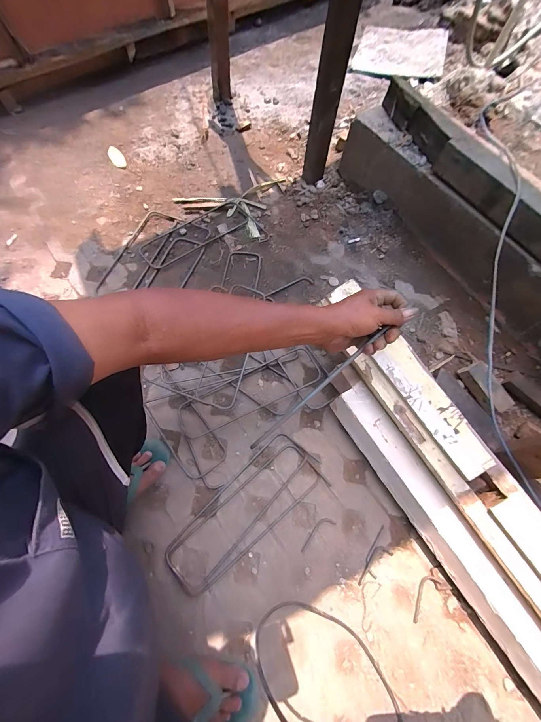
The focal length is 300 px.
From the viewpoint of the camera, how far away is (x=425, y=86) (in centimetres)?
94.9

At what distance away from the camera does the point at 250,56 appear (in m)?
1.30

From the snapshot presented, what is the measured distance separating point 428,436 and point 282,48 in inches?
66.12

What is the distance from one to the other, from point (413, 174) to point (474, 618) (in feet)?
3.45

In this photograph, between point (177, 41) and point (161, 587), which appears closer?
point (161, 587)

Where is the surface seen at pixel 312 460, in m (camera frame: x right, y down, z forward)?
(0.094, 0.225, 0.687)

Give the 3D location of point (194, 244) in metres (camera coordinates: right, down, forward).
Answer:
(-0.232, -0.353, 0.925)

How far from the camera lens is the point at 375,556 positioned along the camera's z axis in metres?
0.63

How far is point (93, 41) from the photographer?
110.5 cm

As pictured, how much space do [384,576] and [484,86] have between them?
1346 mm

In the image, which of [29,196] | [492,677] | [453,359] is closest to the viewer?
[492,677]

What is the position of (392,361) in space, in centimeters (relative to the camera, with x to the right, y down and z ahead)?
(25.7, 0.2, 64.3)

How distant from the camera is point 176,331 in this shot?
0.34 metres

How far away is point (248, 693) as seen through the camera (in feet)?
1.72

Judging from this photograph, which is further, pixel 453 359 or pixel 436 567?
pixel 453 359

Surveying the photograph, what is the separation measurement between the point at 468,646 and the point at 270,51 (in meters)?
2.02

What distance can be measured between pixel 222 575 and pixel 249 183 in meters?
1.10

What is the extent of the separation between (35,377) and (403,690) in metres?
0.78

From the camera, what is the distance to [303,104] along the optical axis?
118.0 cm

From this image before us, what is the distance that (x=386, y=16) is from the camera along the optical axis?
1.43m

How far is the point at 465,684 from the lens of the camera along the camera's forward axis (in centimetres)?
55.2

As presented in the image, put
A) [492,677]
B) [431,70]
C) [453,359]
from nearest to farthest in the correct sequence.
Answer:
[492,677] < [453,359] < [431,70]

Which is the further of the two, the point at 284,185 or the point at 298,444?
the point at 284,185
